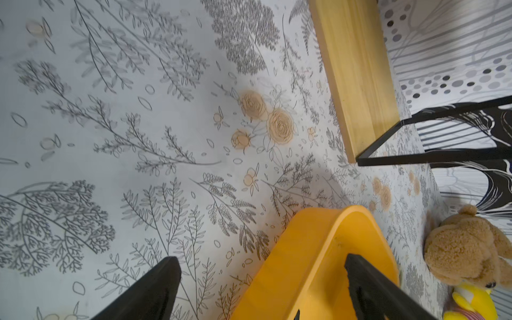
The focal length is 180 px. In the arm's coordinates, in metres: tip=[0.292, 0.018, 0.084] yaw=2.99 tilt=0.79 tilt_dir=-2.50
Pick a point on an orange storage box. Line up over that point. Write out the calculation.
Orange storage box: at (301, 279)
Going straight down, the gripper lands at: (208, 227)
Gap right in the image ≈ 0.047 m
Gap up in the image ≈ -0.028 m
Image right, in the arm's axes = (cos(yaw), sin(yaw)) = (cos(2.99), sin(2.99)) = (-0.989, 0.151)
Image up, in the arm's axes = (-sin(yaw), cos(yaw)) = (-0.151, -0.989)
Move = gap right · image right + gap up · image up = 0.047 · (-0.989, 0.151) + (-0.028) · (-0.151, -0.989) = (-0.042, 0.035) m
Goal = tip + move = (0.292, 0.018) + (-0.042, 0.035) = (0.250, 0.053) m
Length of the move = √((-0.042)² + 0.035²) = 0.055 m
Lined up to begin with (within 0.02 m)? 0.055 ≥ 0.02, so no
